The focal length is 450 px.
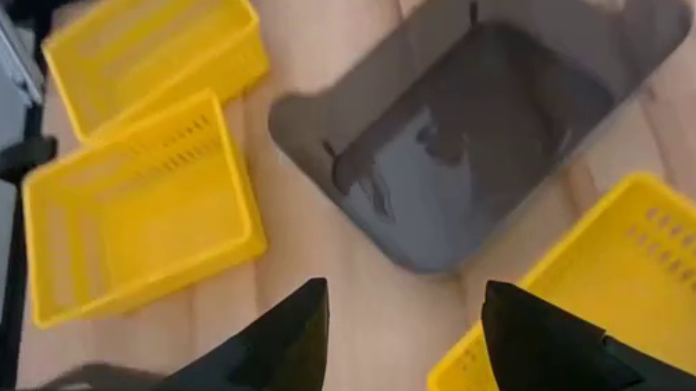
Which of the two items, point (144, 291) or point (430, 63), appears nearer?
point (144, 291)

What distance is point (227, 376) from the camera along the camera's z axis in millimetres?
60

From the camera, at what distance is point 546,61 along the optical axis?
31.4 cm

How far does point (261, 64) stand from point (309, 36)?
5.0cm

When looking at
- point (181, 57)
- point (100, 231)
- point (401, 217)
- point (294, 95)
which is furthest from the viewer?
point (181, 57)

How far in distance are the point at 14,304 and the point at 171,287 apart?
0.154m

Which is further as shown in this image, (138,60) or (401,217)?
(138,60)

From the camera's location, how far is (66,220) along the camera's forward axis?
339mm

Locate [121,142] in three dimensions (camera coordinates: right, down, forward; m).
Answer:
(-0.157, -0.037, 0.324)

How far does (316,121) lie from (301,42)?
0.122 m

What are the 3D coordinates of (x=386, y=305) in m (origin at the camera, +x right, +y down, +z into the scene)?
(0.025, 0.070, 0.286)

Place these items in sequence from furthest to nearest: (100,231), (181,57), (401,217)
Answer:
1. (181,57)
2. (100,231)
3. (401,217)

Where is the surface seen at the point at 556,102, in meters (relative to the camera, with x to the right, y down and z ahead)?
(0.141, -0.063, 0.303)

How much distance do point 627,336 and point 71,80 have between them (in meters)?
0.429

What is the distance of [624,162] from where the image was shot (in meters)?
0.278

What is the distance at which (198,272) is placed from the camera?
0.303 m

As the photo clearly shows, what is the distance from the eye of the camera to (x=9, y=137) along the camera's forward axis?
431 mm

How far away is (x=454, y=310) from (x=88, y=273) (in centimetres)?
26.1

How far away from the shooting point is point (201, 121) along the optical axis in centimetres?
32.8

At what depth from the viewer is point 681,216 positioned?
21.0 cm

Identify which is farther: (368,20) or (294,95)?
(368,20)

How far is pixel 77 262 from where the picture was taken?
1.086 ft
